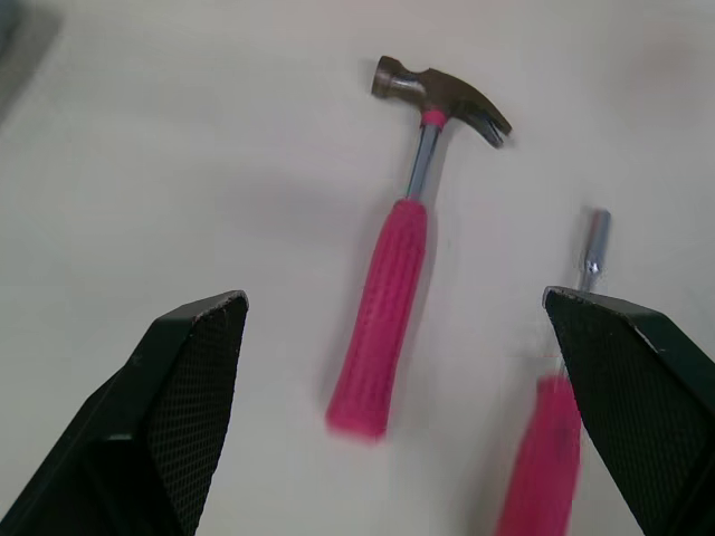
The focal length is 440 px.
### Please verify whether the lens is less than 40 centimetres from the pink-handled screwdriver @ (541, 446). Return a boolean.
true

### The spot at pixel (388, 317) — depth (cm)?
The depth is 17.3 centimetres.

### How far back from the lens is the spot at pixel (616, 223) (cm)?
Approximately 21.1 centimetres.

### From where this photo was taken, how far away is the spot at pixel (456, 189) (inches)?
Approximately 8.3 inches.

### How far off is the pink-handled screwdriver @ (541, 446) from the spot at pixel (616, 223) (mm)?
114 millimetres

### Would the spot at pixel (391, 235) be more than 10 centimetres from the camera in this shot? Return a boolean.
true

